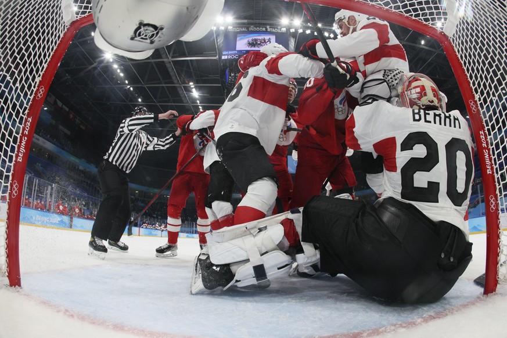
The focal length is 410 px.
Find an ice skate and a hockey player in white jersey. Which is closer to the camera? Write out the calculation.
Ice skate: pixel (209, 274), depth ~ 230.9 cm
Hockey player in white jersey: pixel (385, 229), depth ~ 205.2 cm
Depths: 205.2 < 230.9
Closer to the camera: hockey player in white jersey
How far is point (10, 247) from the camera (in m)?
2.240
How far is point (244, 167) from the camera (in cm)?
260.4
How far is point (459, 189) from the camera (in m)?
2.139
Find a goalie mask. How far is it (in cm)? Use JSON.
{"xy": [420, 93], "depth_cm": 230.3}
